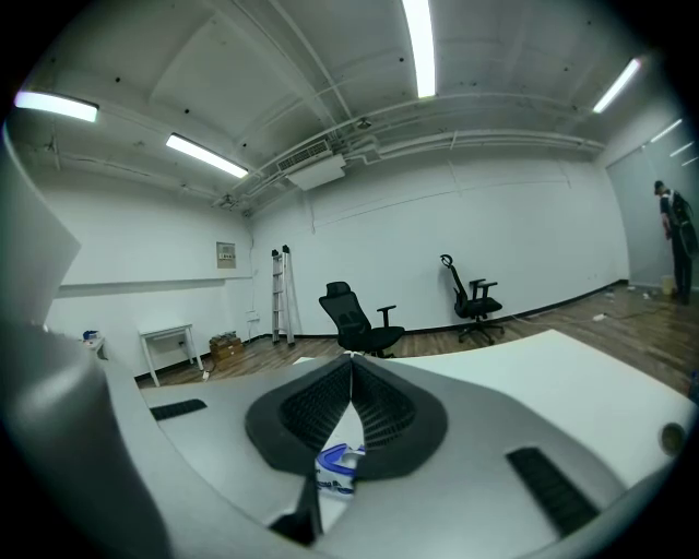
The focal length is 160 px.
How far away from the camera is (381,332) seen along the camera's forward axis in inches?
64.31

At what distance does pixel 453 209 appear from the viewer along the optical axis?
2170mm

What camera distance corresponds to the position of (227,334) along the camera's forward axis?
2692mm

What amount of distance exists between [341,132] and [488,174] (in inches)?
95.89

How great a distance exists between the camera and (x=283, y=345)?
2857mm

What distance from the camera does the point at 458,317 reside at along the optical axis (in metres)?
2.180

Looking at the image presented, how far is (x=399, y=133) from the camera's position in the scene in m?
2.120

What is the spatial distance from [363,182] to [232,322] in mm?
3758

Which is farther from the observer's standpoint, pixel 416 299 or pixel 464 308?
pixel 416 299

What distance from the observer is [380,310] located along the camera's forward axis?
69.97 inches

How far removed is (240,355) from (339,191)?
349.3cm

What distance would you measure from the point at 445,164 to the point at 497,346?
2.946 meters

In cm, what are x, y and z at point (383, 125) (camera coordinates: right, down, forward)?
(49.5, -227.6, 192.4)

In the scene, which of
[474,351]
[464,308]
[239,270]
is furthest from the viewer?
[239,270]

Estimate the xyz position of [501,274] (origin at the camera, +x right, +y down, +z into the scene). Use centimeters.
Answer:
(221.8, -4.1, 193.0)

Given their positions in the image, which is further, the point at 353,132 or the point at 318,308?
the point at 318,308

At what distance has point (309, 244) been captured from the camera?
306.8 cm

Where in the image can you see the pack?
(339, 468)
